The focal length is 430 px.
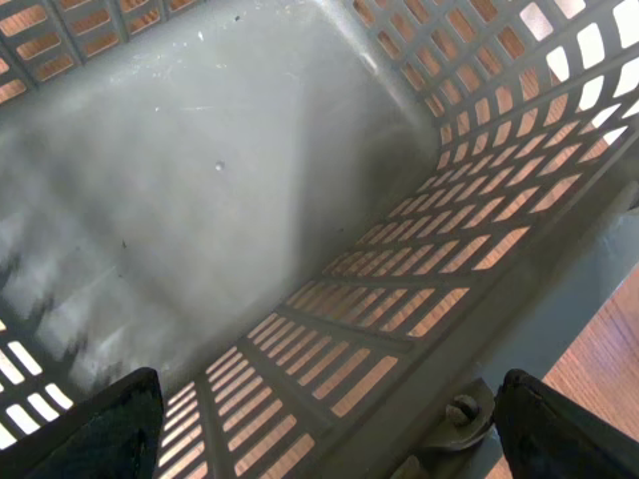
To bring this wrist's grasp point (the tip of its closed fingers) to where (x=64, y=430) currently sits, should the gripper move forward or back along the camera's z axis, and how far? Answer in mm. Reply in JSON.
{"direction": "back", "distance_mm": 29}

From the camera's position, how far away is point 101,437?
0.242 ft

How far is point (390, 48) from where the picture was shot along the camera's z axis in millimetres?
385

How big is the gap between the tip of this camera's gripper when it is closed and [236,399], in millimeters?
135

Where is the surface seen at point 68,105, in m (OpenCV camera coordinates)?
(-0.188, -0.100, 0.324)

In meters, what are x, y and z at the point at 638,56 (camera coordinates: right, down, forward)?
(0.171, -0.098, 0.227)

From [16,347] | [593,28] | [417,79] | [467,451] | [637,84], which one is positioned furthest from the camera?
[417,79]

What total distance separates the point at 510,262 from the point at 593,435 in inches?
3.02

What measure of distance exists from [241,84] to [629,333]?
18.64 inches

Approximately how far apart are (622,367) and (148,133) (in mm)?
518

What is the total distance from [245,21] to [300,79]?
0.067 metres

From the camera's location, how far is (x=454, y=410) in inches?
3.95

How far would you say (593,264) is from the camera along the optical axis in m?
0.123

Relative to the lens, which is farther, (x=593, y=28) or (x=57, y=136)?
(x=57, y=136)

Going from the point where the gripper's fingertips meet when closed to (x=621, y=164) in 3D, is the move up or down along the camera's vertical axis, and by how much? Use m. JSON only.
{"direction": "up", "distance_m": 0.059}

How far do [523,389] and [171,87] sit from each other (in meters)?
0.345

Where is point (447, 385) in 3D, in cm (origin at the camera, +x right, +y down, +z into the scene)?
(3.3, 3.7, 10.9)

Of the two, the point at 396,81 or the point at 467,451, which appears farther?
the point at 396,81

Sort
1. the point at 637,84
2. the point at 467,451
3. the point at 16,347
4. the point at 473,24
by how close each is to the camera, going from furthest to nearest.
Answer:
the point at 473,24 → the point at 16,347 → the point at 637,84 → the point at 467,451

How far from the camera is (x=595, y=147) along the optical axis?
191mm

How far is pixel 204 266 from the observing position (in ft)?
1.107

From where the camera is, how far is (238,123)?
36.1cm

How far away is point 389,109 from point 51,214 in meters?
0.290

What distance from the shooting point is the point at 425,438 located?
10.0 centimetres

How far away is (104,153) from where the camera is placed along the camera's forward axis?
328 millimetres

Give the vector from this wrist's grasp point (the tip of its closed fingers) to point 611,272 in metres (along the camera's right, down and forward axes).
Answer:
(0.085, -0.024, 0.029)

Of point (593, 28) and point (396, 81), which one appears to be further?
point (396, 81)
